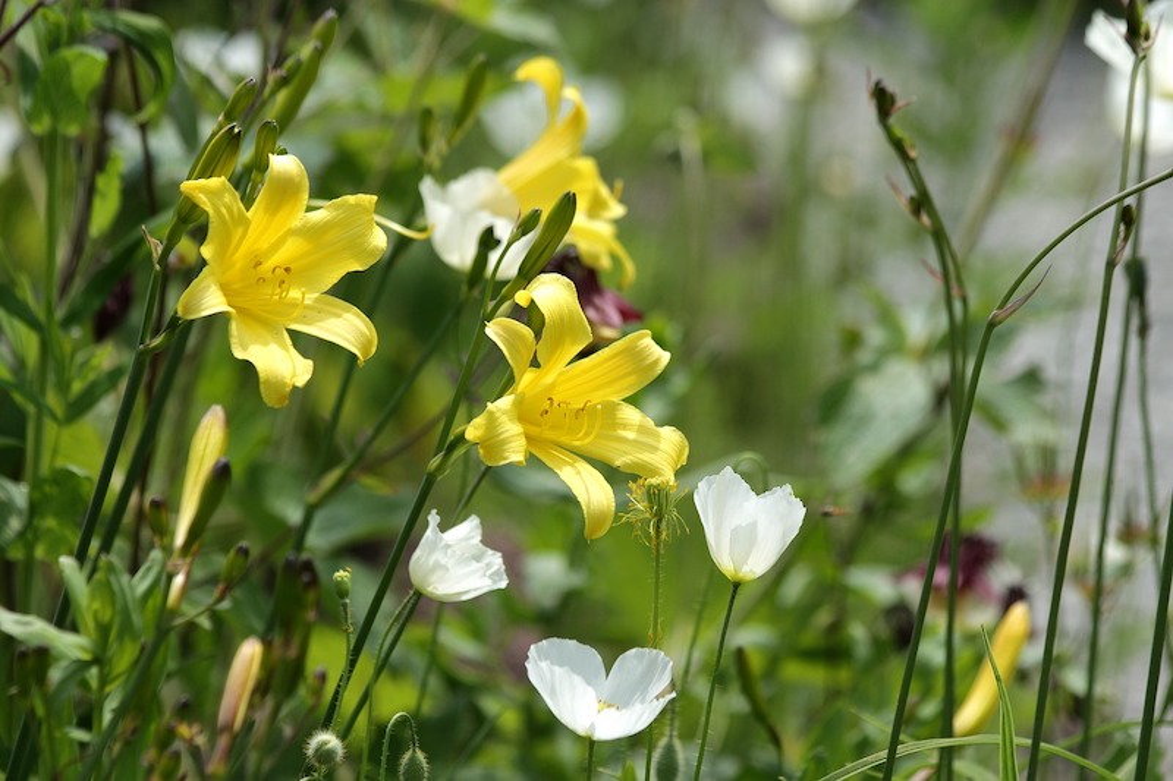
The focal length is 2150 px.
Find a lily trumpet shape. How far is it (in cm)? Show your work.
Position in the image: (574, 403)
Opposite edges: (515, 298), (612, 520)
Span in pixels = sqrt((612 - 515)**2 + (520 - 298)**2) = 242 px
Physical span ~ 8.9 cm
Depth = focal length * physical span / span in pixels = 2150 * 8.9 / 242 = 79.1 cm
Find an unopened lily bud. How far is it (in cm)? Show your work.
Position in the image: (1005, 664)
Opposite edges: (961, 736), (1025, 601)
Span in pixels = sqrt((1025 - 961)**2 + (736 - 601)**2) = 149 px
Physical span ~ 6.5 cm
Depth = focal length * physical span / span in pixels = 2150 * 6.5 / 149 = 93.8 cm
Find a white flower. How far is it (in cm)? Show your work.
Position in the image: (600, 689)
Opposite edges: (525, 670), (667, 701)
Span in pixels = sqrt((667 - 525)**2 + (701 - 670)**2) = 145 px
Physical span ~ 5.0 cm
Depth = focal length * physical span / span in pixels = 2150 * 5.0 / 145 = 74.1 cm
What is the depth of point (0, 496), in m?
0.921
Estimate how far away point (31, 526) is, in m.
0.897
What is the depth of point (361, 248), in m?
0.792
